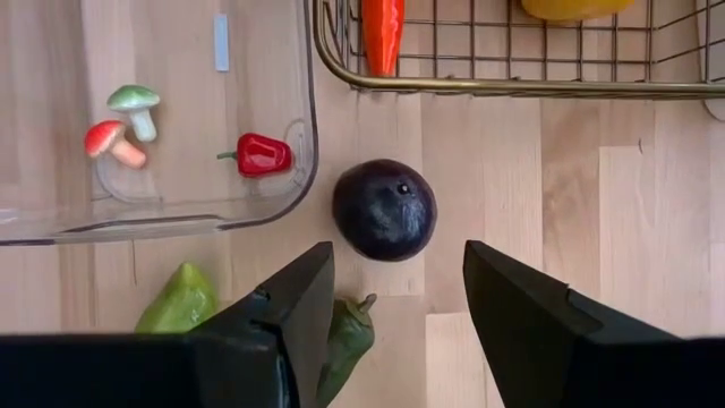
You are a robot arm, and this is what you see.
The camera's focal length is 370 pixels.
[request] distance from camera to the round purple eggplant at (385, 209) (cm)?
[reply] 22.0cm
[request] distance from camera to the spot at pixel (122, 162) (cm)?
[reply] 23.9cm
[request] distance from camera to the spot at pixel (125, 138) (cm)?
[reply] 25.1cm
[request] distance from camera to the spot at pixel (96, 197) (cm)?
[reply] 25.2cm
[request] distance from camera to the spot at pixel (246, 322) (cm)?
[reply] 6.2cm
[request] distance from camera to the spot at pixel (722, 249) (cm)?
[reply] 29.6cm
